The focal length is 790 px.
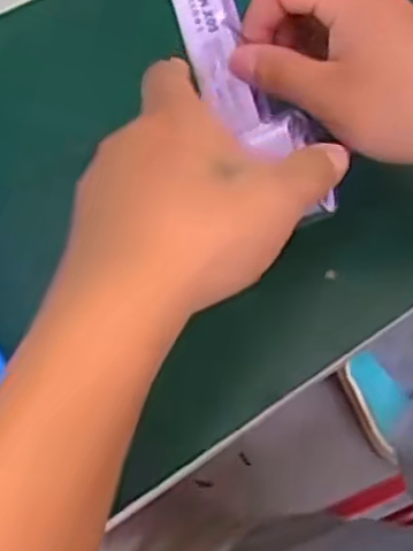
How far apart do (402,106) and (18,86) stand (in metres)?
0.277

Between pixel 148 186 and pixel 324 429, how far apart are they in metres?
0.375

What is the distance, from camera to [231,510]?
0.638 metres

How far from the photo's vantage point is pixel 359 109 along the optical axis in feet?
1.168

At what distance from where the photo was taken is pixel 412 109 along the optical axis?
35.5cm

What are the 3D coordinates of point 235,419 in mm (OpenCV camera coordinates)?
(17, 81, 470)

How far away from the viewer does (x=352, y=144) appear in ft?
1.204

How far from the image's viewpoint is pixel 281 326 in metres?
0.469

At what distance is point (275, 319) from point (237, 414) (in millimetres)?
58

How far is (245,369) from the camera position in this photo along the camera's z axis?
474 mm

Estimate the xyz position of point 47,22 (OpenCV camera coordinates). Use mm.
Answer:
(-105, -166, 509)

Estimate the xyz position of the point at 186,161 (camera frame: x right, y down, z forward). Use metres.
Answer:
(-0.008, -0.045, 0.308)

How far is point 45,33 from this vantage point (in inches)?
20.14

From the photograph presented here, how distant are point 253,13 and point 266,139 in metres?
0.064

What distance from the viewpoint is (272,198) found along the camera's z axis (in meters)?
0.315

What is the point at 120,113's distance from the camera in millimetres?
552
